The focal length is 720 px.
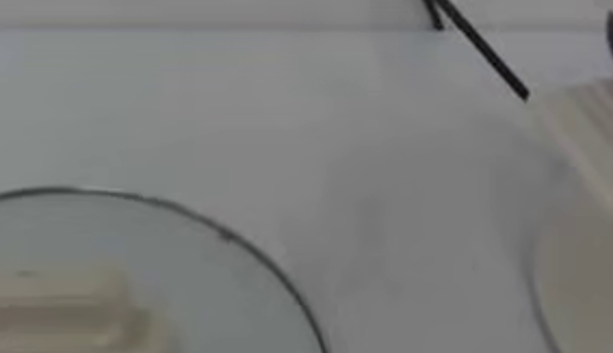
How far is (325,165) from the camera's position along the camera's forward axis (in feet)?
1.644

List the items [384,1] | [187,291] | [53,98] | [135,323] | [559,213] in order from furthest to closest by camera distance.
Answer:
[384,1] > [53,98] > [559,213] > [187,291] > [135,323]

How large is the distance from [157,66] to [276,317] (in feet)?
0.923

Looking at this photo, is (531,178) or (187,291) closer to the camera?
(187,291)

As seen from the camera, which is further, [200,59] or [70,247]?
[200,59]

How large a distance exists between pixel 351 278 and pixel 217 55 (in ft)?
0.872

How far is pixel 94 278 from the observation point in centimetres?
30.2

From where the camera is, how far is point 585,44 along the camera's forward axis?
693 mm

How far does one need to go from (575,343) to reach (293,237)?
15.8 cm

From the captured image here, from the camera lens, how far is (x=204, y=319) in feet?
1.215

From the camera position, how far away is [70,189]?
43.3 centimetres

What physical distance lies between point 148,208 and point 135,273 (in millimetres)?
56

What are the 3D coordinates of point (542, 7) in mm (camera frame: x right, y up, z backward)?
(203, 148, -693)

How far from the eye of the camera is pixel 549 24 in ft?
2.318

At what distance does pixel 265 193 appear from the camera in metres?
0.469

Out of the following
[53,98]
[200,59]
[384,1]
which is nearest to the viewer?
[53,98]

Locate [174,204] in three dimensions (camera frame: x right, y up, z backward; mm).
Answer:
(-83, -17, -437)

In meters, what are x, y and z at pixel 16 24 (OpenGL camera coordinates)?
(-0.254, 0.134, -0.598)

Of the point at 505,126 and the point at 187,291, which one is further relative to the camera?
the point at 505,126

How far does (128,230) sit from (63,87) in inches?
7.17

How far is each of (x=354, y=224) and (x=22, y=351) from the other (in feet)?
0.744

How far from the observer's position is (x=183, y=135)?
1.666ft

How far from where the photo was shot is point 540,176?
521 mm
